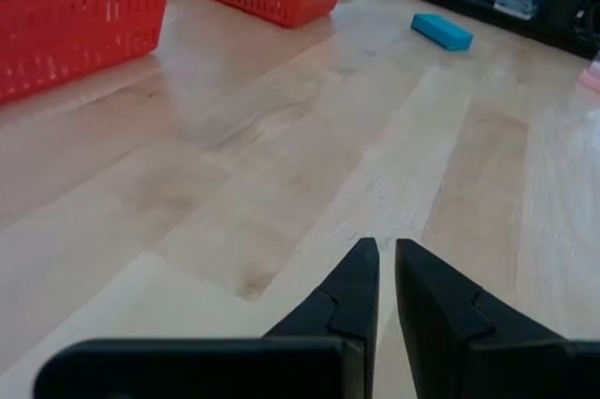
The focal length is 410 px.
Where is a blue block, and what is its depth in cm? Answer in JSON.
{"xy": [446, 34], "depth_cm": 41.6}
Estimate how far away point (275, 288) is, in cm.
15.1
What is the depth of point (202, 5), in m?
0.357
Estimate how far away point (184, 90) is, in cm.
24.4
